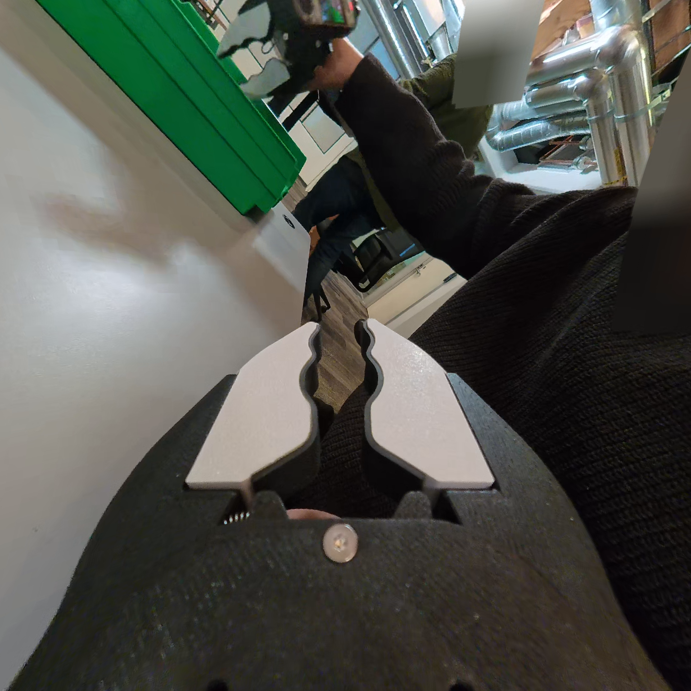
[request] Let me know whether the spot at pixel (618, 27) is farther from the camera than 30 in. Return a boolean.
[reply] True
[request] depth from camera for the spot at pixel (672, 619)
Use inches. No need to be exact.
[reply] Roughly 5 in.
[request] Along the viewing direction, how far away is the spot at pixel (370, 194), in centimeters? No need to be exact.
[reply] Roughly 124 cm.
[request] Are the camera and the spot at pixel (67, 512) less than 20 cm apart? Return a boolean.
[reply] True
